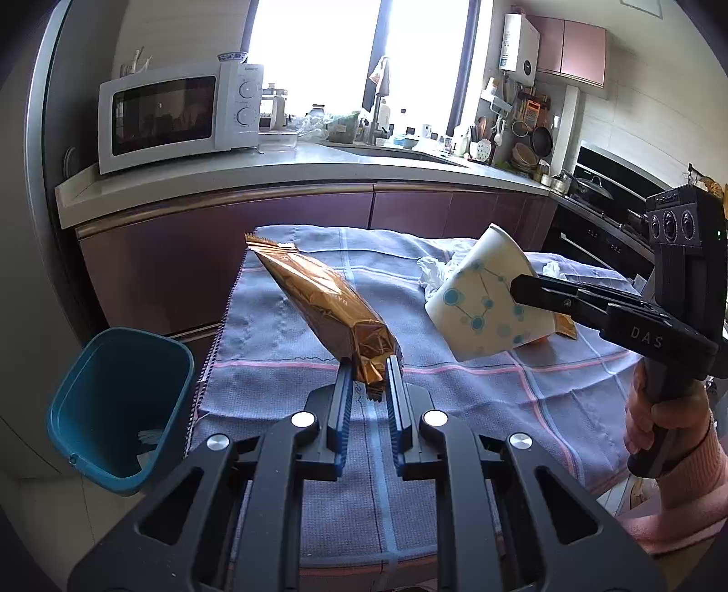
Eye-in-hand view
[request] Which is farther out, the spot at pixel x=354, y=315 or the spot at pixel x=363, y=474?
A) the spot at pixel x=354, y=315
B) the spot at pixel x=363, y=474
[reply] B
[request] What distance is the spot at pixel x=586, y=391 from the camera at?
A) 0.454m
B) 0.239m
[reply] B
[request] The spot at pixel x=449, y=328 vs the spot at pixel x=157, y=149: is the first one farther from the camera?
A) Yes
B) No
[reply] B
